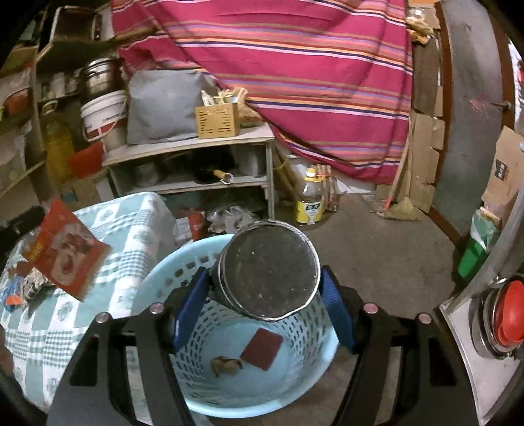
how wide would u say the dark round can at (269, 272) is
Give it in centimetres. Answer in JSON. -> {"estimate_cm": 5.6}
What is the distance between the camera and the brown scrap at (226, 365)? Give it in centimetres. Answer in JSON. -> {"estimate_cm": 31.1}
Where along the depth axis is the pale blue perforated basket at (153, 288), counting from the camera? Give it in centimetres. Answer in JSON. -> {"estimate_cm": 22.9}
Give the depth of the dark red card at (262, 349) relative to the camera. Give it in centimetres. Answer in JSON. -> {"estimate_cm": 35.2}
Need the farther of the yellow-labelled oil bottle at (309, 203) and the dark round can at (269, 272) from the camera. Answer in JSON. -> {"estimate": "yellow-labelled oil bottle"}
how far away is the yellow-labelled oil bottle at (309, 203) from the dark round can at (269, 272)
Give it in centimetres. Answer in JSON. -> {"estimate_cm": 94.9}
